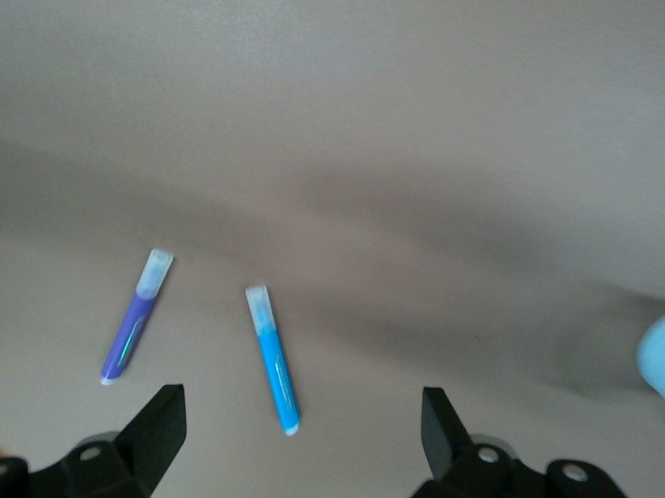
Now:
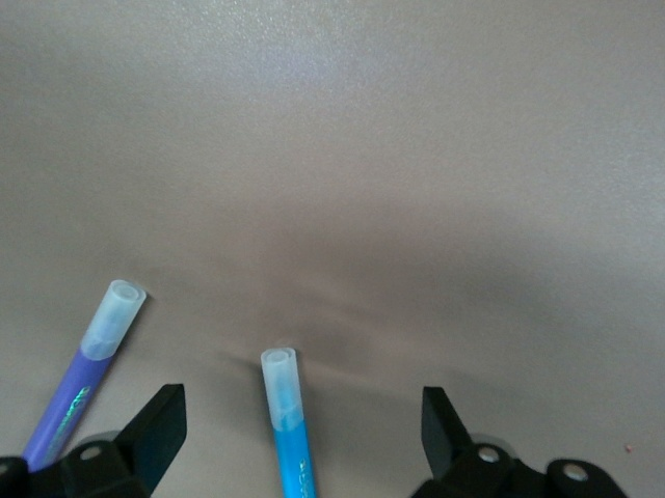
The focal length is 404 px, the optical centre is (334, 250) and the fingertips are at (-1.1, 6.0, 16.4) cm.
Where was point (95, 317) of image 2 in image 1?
[143, 273]
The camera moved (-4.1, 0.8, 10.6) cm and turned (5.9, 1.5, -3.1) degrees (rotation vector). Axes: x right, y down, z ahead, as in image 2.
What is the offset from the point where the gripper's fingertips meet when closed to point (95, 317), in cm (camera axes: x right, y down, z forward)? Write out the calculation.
In image 1: (143, 273)
Lens distortion: small
Corrected for the turn = (143, 273) rotated by (-5.9, -1.5, 3.1) degrees = (126, 305)
Shift in x = 126 - 95 = 31 px
Pixels from centre = 126 - 334 = -208 px
Depth = (focal length × move right - pixels from centre × move ahead) / shift = (404 × (-4.1) - (-208) × 10.6) / 31 = (-1656.4 - (-2204.8)) / 31 = 548.4 / 31 = 17.7 cm
Right of the camera ≈ -10.7 cm
Down from the camera ≈ 3.0 cm
Offset = (right, down, depth) - fingertips = (-10.7, 3.0, 17.7) - (-1.1, 6.0, 16.4) = (-9.6, -3.0, 1.3) cm
Would closing now pinch that exact spot? no
